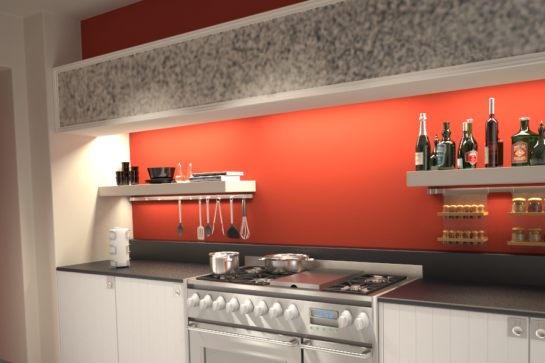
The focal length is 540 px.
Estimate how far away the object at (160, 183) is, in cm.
447.8
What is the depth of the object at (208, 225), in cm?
436.4
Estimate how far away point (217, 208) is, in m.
4.303
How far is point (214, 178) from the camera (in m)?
4.062
